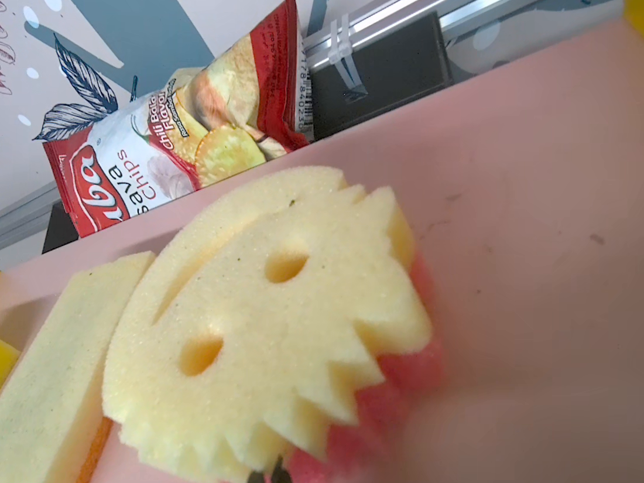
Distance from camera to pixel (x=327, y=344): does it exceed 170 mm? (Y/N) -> N
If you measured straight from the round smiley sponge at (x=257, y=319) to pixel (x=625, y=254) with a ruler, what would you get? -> approximately 102 mm
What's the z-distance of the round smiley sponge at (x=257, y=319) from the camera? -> approximately 108 mm
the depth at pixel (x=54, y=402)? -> approximately 156 mm
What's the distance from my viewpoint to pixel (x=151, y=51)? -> approximately 347 mm
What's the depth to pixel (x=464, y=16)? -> approximately 259 mm
